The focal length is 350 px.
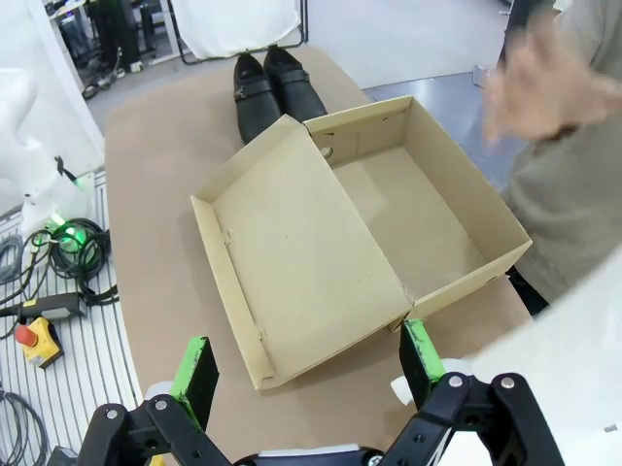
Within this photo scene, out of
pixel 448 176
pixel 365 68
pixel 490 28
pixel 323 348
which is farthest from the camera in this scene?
pixel 490 28

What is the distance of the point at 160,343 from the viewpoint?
1.556 ft

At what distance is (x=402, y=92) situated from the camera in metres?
2.209

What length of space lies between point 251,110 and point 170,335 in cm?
43.6

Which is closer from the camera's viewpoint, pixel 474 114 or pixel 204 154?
pixel 204 154

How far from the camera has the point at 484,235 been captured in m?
0.522

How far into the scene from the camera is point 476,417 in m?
0.093

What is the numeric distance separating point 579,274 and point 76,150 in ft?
7.225

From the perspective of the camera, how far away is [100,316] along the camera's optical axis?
63.2 centimetres

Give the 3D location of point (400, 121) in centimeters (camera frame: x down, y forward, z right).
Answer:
(-21.7, 61.0, 16.4)

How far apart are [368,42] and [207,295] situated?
274.8 cm

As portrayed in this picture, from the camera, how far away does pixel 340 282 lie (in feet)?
1.398

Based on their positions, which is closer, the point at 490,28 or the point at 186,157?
the point at 186,157

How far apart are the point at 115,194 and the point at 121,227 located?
0.089 metres

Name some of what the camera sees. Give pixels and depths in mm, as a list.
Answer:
- box (360, 234): 428 mm
- shoes (267, 87): 640 mm

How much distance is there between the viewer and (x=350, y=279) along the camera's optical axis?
1.379ft

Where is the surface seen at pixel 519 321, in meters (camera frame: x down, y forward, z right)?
(0.130, 0.482, 0.330)

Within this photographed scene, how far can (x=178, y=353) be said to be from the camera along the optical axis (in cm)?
46.7
